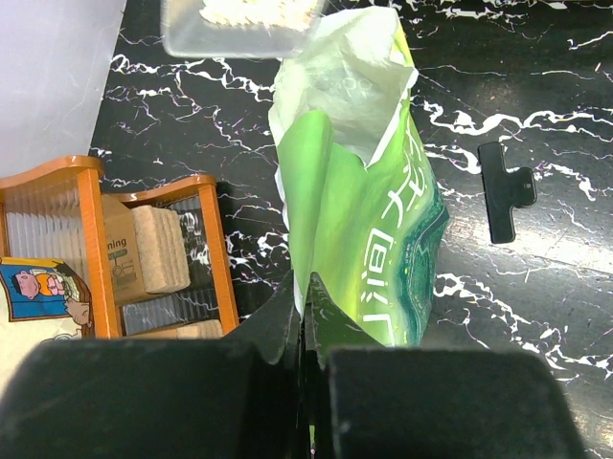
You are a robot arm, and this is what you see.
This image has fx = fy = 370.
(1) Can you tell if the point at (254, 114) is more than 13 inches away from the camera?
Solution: yes
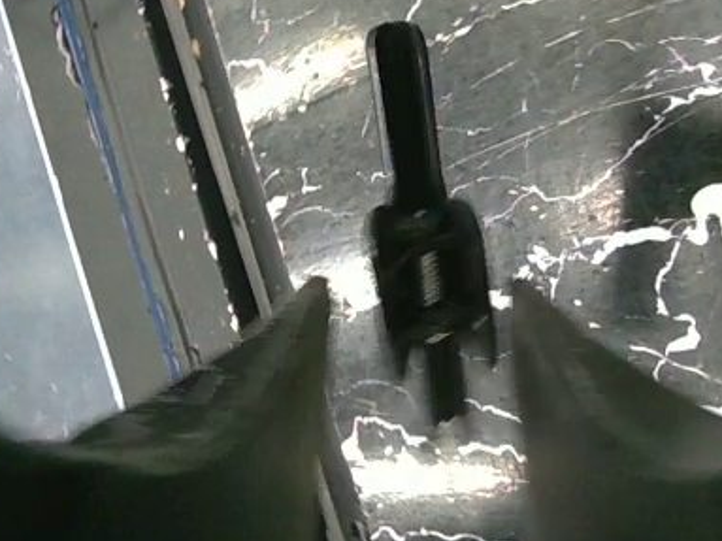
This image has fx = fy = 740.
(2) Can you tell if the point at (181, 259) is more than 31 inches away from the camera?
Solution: no
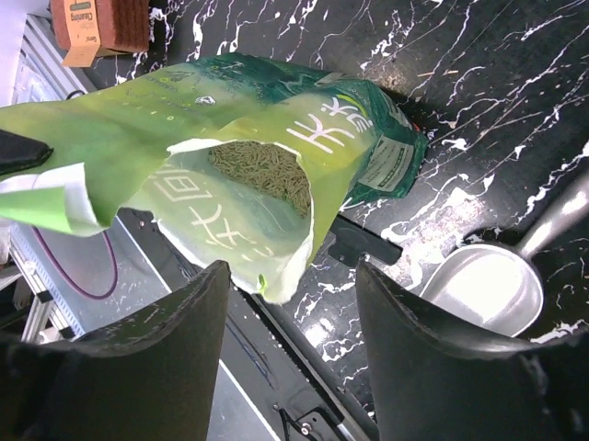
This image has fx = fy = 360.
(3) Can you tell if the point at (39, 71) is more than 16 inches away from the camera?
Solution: yes
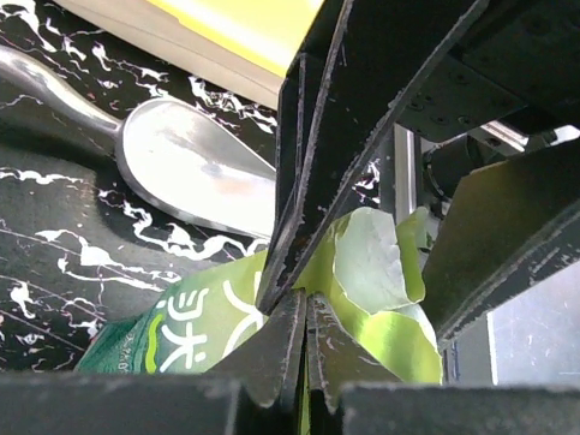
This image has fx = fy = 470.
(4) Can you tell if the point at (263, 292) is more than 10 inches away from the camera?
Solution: no
